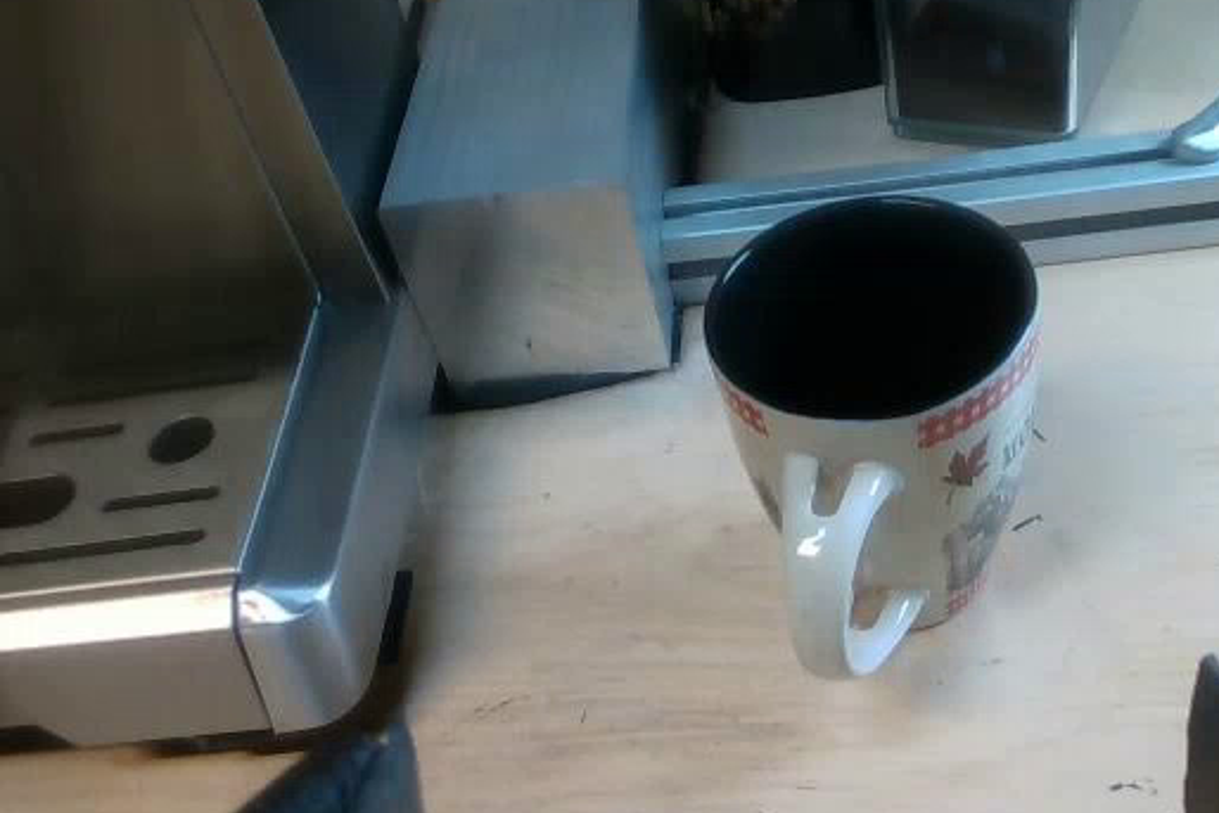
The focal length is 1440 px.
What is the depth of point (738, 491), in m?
0.46
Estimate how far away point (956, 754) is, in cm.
38.3
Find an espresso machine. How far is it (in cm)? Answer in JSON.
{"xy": [167, 401], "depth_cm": 44.3}
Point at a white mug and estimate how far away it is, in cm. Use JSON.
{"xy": [878, 425], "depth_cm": 33.3}
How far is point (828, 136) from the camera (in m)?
0.59
